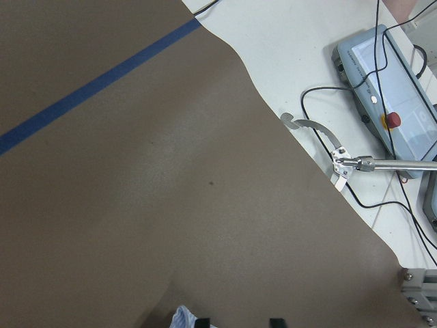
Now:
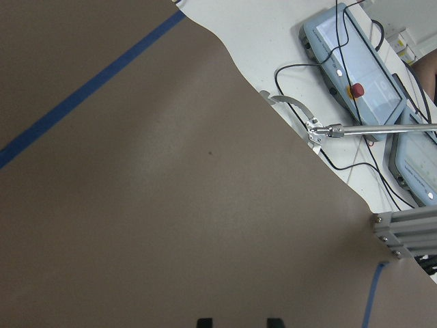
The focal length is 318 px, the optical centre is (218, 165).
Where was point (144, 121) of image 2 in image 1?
[135, 142]
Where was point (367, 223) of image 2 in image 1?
[393, 280]
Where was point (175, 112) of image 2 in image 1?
[174, 133]
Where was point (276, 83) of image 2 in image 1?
[301, 106]
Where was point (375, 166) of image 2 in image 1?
[407, 206]
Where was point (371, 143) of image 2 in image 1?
[405, 179]
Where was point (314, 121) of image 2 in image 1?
[341, 151]
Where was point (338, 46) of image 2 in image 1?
[375, 70]
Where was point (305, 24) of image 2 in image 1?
[340, 45]
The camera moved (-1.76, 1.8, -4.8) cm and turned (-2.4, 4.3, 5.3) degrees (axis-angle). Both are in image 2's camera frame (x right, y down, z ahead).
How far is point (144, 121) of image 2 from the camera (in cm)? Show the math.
Same point in image 1: (135, 142)
Lens distortion: small
Corrected for the turn = (135, 142) rotated by (2.4, -4.3, -5.3) degrees = (106, 137)
Shift in x = 106 - 144 = -38 px
Pixels from centre = 106 - 218 = -112 px
Depth = (focal length * move right - pixels from centre * move ahead) / shift = (318 * (-1.76) - (-112) * (-4.8)) / (-38) = (-559.68 - 537.6) / (-38) = -1097.28 / (-38) = 28.9 cm
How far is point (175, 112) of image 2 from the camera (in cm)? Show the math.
Same point in image 1: (174, 133)
Lens distortion: small
Corrected for the turn = (174, 133) rotated by (2.4, -4.3, -5.3) degrees = (146, 124)
Shift in x = 146 - 175 = -29 px
Pixels from centre = 146 - 218 = -72 px
Depth = (focal length * move right - pixels from centre * move ahead) / shift = (318 * (-1.76) - (-72) * (-4.8)) / (-29) = (-559.68 - 345.6) / (-29) = -905.28 / (-29) = 31.2 cm
